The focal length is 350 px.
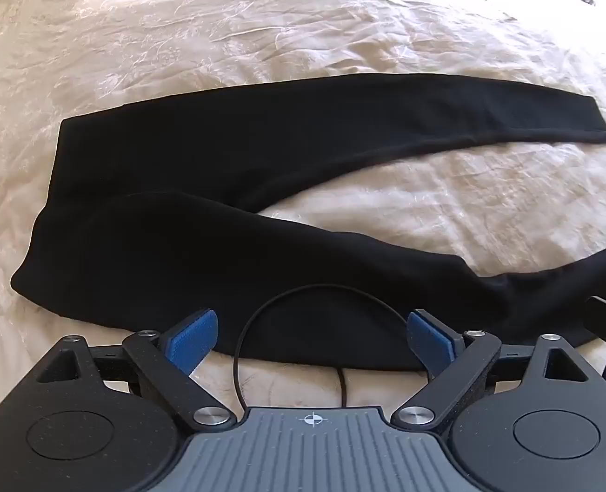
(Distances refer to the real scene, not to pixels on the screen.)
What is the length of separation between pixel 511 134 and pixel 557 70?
234 millimetres

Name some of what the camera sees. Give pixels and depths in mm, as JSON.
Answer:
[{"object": "bed", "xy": [269, 17], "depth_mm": 493}]

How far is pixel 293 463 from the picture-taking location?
51mm

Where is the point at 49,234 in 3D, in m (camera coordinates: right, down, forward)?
(-0.346, -0.012, 0.380)

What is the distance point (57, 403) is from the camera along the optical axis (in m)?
0.057

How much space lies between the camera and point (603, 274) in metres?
0.285

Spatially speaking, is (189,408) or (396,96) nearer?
(189,408)

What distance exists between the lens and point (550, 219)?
0.339 m

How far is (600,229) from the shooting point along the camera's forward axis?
0.325 m

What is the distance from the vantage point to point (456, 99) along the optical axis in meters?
0.409

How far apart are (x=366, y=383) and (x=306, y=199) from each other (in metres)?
0.205

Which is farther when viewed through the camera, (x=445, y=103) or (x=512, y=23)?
(x=512, y=23)

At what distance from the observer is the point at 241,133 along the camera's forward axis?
1.356ft

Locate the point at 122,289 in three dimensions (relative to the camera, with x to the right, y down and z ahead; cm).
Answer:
(-20.0, 4.9, 34.5)

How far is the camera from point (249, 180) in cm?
39.1

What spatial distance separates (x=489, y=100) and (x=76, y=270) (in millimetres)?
590

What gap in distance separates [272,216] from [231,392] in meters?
0.191
